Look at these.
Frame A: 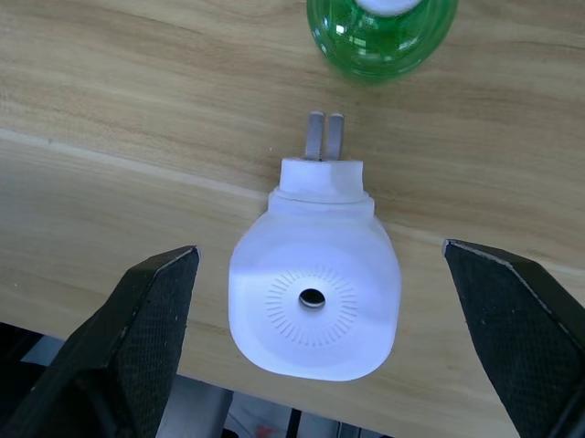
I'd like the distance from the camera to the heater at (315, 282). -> 10.1 cm
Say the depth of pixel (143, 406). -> 6.7 cm
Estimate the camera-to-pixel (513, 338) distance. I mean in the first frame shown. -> 7.3 cm
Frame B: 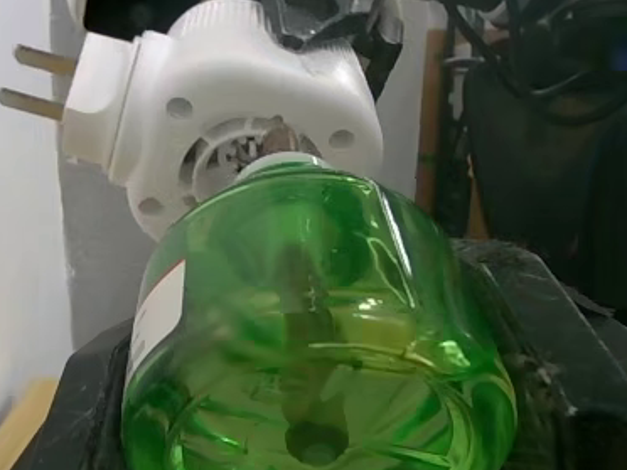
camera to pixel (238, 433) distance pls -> 7.0 cm
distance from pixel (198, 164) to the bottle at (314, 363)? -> 8.6 cm
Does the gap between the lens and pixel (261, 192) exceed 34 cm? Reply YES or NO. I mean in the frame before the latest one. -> NO
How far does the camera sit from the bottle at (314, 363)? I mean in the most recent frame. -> 6.4 cm
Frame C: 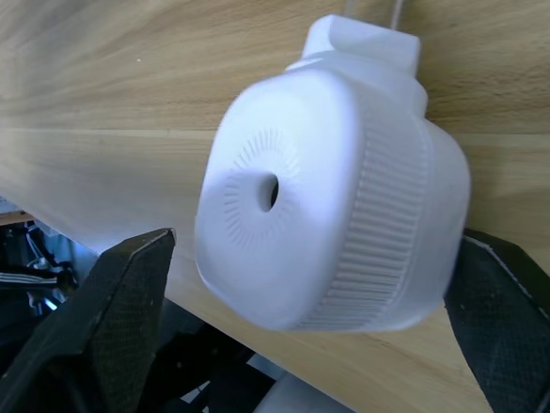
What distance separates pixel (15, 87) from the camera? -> 42.9 cm
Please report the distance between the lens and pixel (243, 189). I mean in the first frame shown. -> 15.3 cm
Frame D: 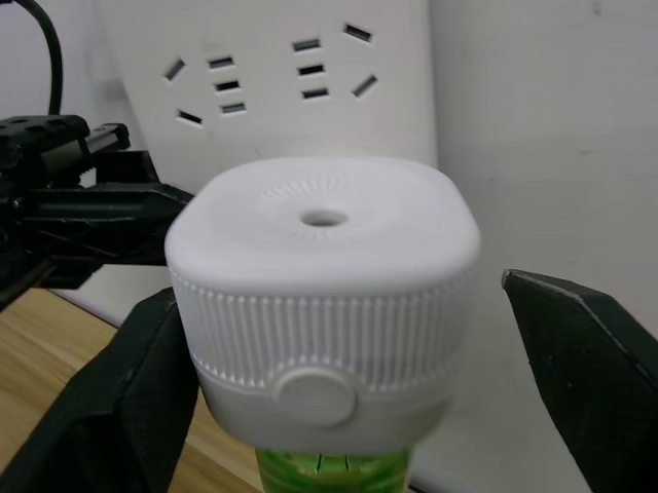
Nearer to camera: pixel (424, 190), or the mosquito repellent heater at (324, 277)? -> The mosquito repellent heater at (324, 277)
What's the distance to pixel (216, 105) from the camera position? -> 10.9 cm
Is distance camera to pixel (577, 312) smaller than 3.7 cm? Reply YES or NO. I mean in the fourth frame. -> NO
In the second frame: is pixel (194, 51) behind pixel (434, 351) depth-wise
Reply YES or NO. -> YES
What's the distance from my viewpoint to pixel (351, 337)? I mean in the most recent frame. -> 6.1 cm
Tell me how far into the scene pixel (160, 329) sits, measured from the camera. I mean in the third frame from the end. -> 7.0 cm
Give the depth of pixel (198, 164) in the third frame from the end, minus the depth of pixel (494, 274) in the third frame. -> 6.9 cm
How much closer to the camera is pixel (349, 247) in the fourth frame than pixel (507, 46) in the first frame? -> 6.0 cm
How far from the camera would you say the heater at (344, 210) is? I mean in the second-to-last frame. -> 7.1 cm
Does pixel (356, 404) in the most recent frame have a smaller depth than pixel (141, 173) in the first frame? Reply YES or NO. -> YES
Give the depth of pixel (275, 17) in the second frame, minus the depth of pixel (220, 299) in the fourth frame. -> 8.3 cm
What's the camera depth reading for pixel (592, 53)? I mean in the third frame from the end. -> 32.9 cm
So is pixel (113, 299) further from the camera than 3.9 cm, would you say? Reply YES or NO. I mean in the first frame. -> YES
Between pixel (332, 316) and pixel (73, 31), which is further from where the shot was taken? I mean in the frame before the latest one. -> Pixel (73, 31)
